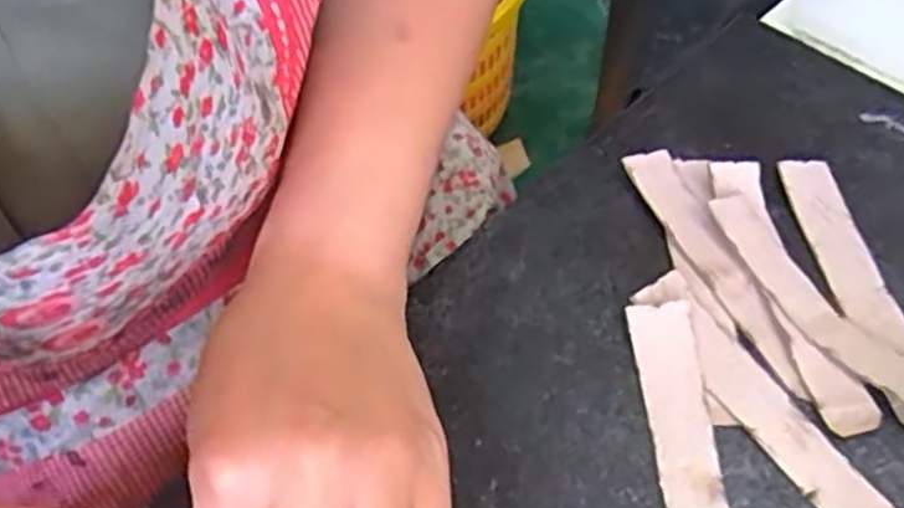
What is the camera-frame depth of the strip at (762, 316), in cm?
32.6
